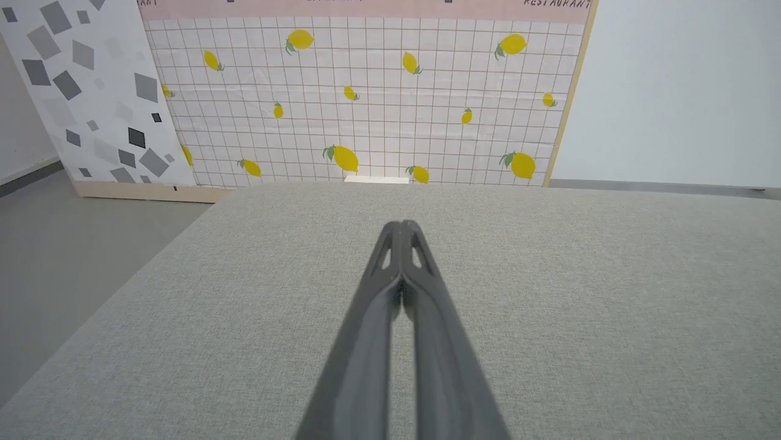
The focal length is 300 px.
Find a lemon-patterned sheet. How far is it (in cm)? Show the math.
Position in the image: (313, 98)
Edges: (168, 102), (566, 100)
Size in pixels = sqrt((566 - 168)^2 + (102 - 100)^2) = 398 px
Real size ≈ 121.7 cm
Depth = focal length * real size / size in pixels = 300 * 121.7 / 398 = 91.7 cm
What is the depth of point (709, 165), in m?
1.099
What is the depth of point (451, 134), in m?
0.927
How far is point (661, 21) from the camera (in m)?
0.879
